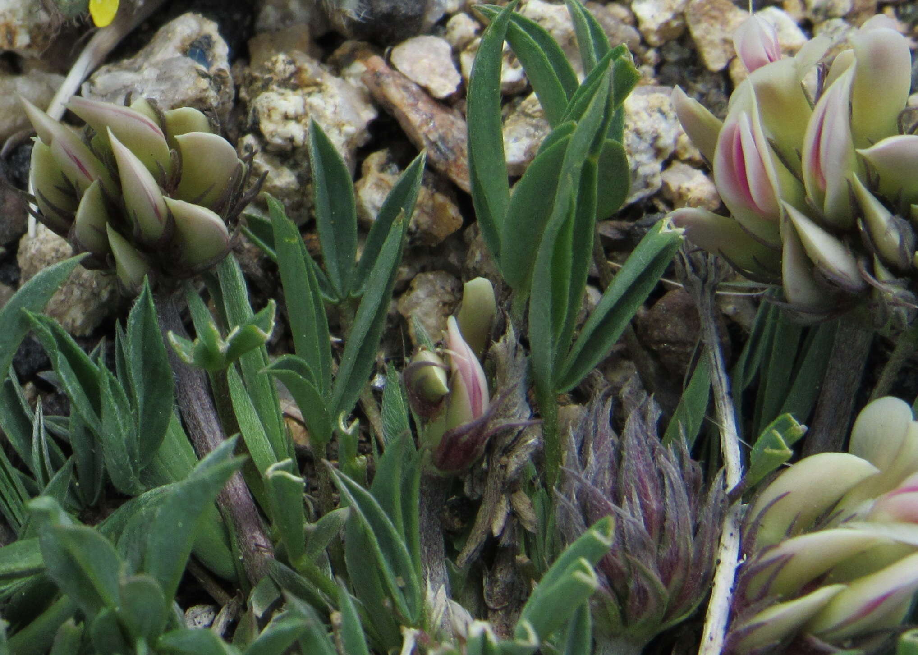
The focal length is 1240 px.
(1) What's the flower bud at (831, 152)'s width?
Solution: 0.4 cm
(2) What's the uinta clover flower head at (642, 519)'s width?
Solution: 1.1 cm
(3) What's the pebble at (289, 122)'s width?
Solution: 1.2 cm
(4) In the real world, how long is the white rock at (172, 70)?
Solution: 1.4 cm
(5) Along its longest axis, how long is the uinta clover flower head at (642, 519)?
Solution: 1.7 cm
